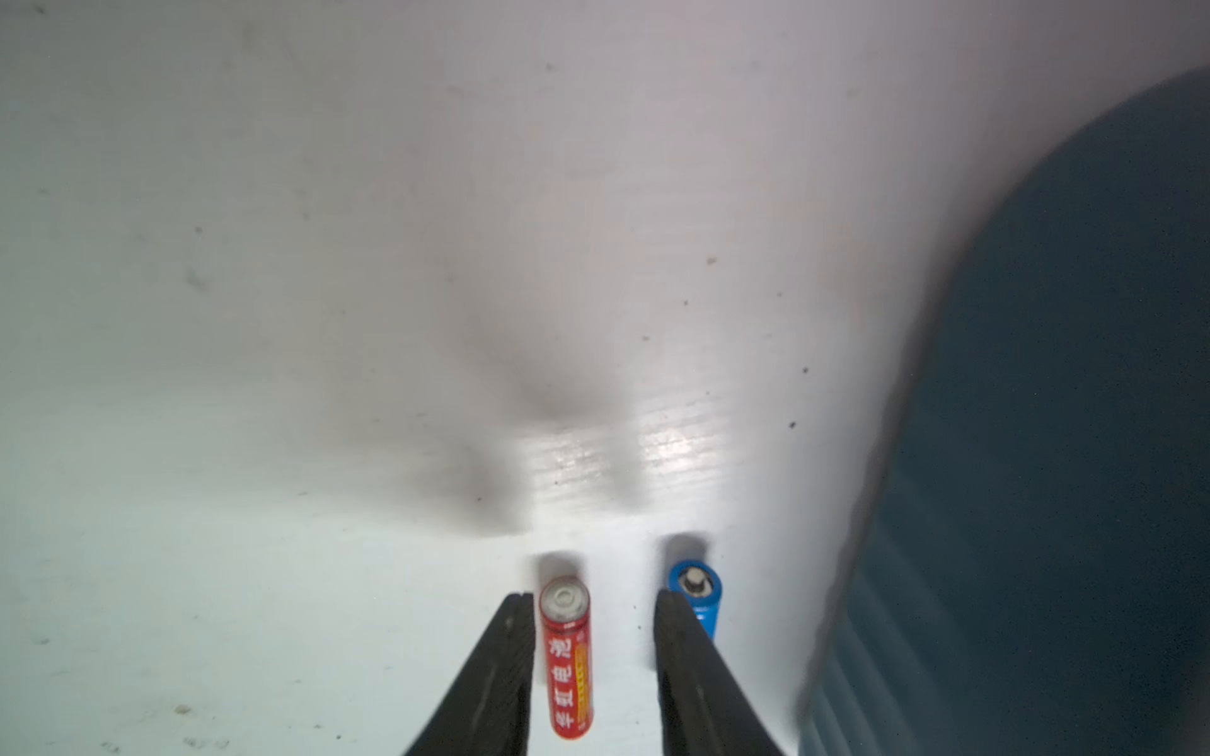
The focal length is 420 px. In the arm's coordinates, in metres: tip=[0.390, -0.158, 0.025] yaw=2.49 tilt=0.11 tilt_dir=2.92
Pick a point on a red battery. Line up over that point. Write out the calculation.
Red battery: pixel (566, 659)
Going straight down, the gripper lands at: (593, 549)
Gap right in the picture ~ -0.008 m
Gap up in the picture ~ -0.022 m
Picture right, in the arm's axes = (cos(yaw), sin(yaw)) = (cos(2.49), sin(2.49)) = (-0.795, 0.606)
Picture up, in the arm's axes = (-sin(yaw), cos(yaw)) = (-0.606, -0.795)
Move = gap right * picture right + gap up * picture up = -0.008 * (-0.795, 0.606) + (-0.022) * (-0.606, -0.795) = (0.020, 0.013) m
Target = tip + move = (0.390, -0.158) + (0.020, 0.013) = (0.410, -0.145) m
Length of the move = sqrt(0.020**2 + 0.013**2) = 0.024 m
Lined up to begin with (within 0.02 m)? 0.024 >= 0.02, so no
